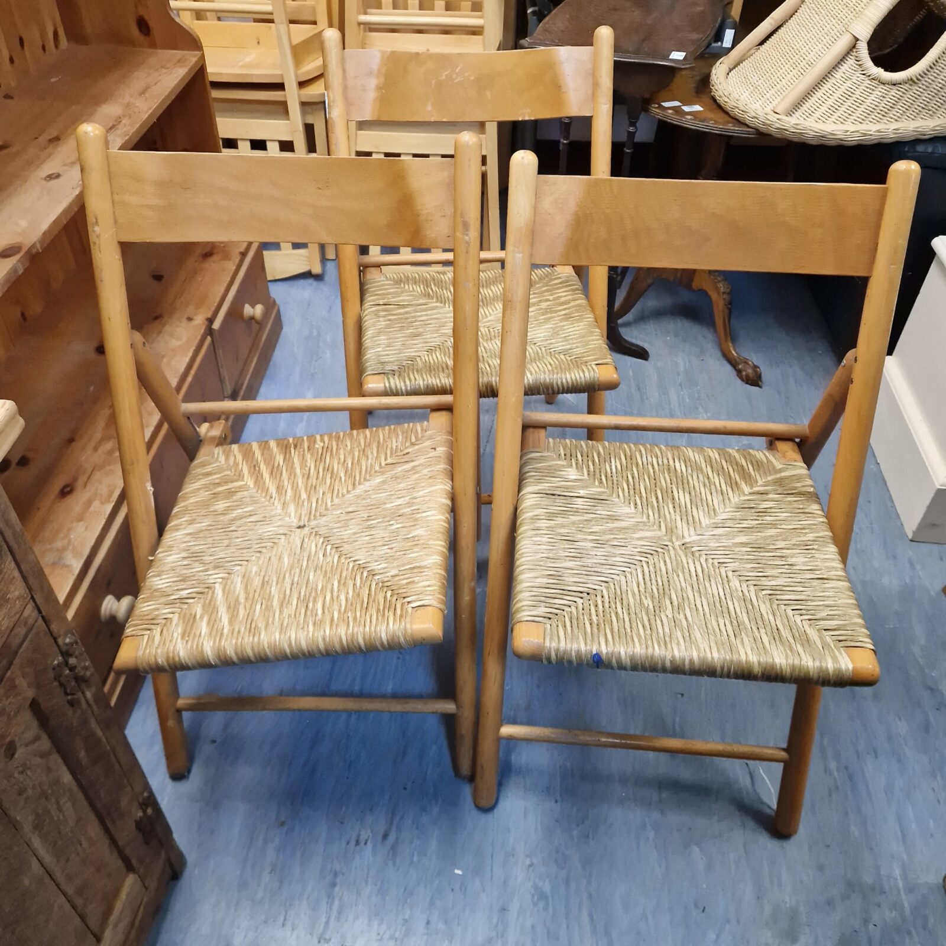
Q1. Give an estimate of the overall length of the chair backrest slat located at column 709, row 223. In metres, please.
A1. 0.4 meters.

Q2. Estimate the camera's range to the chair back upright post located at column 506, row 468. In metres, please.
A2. 1.4 meters.

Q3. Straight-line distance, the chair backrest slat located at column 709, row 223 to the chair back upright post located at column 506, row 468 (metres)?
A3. 0.4 meters.

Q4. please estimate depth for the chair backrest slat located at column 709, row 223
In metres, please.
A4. 1.3 meters.

